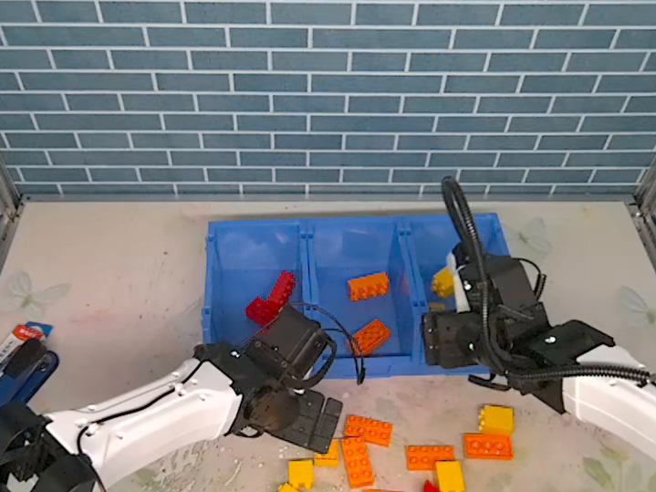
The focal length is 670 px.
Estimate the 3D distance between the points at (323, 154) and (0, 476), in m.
0.836
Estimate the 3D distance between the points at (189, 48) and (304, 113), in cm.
21.8
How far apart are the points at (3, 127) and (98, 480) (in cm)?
86.0
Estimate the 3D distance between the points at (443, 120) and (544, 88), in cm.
16.7
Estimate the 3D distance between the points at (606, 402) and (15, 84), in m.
0.982
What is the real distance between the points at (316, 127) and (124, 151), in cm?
34.7
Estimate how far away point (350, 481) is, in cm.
90.1
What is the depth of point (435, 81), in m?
1.092
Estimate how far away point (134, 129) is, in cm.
116.4
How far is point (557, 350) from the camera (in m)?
0.623
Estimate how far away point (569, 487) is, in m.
0.902
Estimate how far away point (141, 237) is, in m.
1.200
